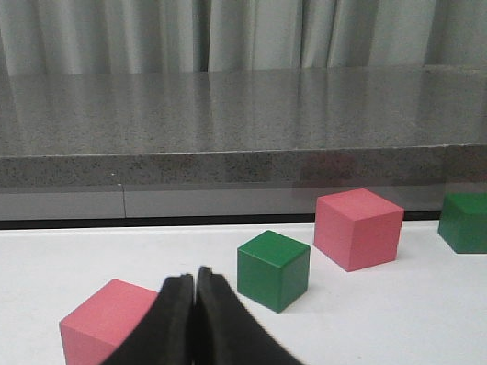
Input: In the real world, how wide is the green cube at (272,270)?
(A) 72 millimeters (B) 101 millimeters (C) 141 millimeters
Output: (A) 72 millimeters
Input: Length of the straight line joining the green cube at (272,270) and the pink cube at (106,326)?
(A) 281 millimeters (B) 156 millimeters
Output: (B) 156 millimeters
Input: What's the camera depth reading for the green cube at (272,270)?
(A) 392 millimeters (B) 856 millimeters
Output: (A) 392 millimeters
